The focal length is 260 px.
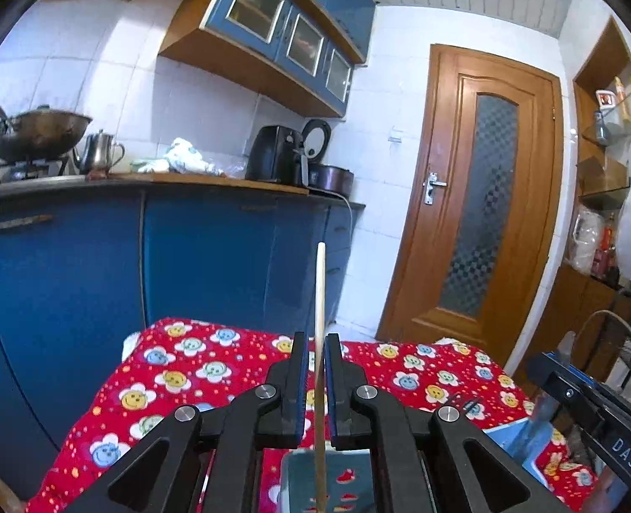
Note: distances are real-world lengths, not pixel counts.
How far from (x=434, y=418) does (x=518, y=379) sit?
1.546 metres

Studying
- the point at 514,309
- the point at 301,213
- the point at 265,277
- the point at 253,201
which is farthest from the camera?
the point at 514,309

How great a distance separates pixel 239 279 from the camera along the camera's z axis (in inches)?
30.92

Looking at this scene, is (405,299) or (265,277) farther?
(405,299)

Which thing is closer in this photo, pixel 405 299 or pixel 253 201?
pixel 253 201

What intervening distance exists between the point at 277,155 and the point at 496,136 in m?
1.168

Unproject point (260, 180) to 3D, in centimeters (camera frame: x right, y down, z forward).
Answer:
(-24.1, -33.6, 110.8)

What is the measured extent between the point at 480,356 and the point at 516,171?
1.209 m

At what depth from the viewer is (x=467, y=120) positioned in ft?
3.711

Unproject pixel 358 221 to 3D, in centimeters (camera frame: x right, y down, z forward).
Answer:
(25.6, -20.7, 153.7)

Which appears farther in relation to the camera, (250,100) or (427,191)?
(427,191)

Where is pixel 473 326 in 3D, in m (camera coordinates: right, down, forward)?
(0.900, 0.385, 1.259)

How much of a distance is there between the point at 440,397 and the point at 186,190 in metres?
0.621

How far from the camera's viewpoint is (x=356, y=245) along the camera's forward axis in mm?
1563

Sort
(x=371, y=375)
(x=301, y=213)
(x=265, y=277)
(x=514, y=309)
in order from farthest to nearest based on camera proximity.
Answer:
(x=514, y=309), (x=301, y=213), (x=265, y=277), (x=371, y=375)

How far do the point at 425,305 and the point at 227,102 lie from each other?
150.2 cm

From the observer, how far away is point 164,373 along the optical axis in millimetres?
237

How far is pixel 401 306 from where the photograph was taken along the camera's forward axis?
1447mm

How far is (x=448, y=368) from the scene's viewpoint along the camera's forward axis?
0.345m

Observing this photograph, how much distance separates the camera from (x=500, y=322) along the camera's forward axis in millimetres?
1178

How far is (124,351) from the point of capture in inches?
12.23

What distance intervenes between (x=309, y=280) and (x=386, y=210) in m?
0.621

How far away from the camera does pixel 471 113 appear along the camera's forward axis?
1111 millimetres
